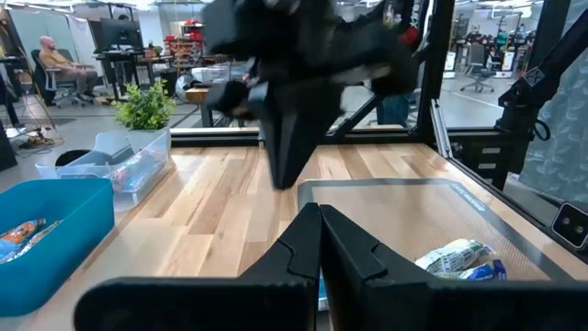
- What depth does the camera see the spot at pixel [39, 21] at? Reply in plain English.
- In this image, the depth of the spot at pixel [39, 21] is roughly 3838 millimetres.
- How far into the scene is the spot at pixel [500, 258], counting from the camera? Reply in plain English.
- The spot at pixel [500, 258] lies at roughly 361 millimetres from the camera.
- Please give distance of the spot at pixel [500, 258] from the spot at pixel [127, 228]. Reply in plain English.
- The estimated distance from the spot at pixel [127, 228] to the spot at pixel [500, 258] is 506 millimetres.
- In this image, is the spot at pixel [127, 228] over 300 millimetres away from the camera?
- Yes
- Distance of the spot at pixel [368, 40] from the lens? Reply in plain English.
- The camera is separated from the spot at pixel [368, 40] by 185 millimetres.
